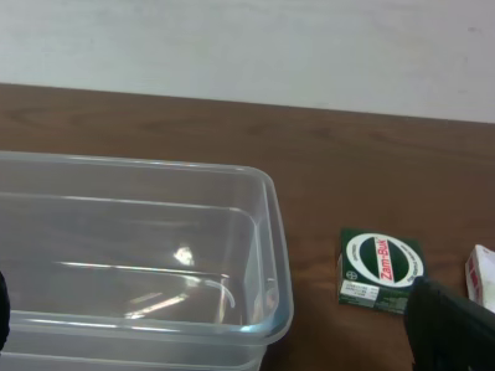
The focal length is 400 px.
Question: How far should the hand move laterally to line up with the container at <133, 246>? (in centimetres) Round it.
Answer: Close to 6 centimetres to the left.

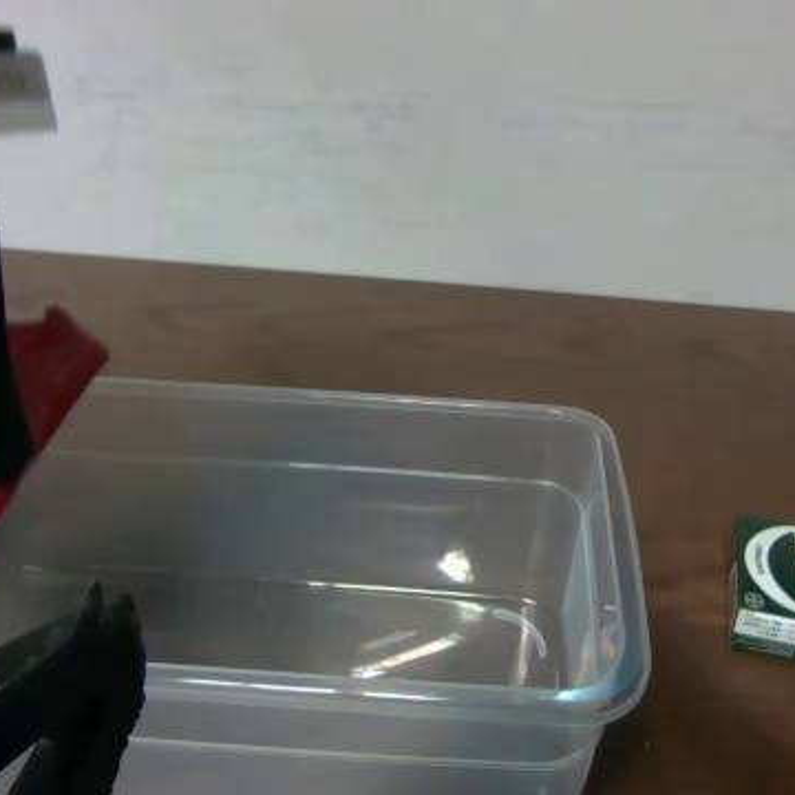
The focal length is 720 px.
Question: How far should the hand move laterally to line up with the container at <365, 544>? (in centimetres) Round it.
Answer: Close to 6 centimetres to the left.

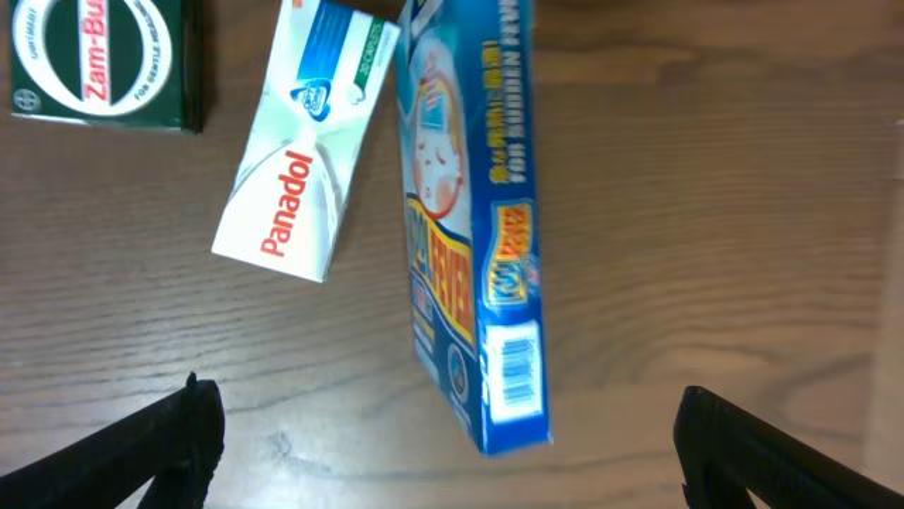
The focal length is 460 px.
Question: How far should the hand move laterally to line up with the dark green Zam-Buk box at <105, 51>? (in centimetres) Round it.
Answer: Close to 14 centimetres to the left.

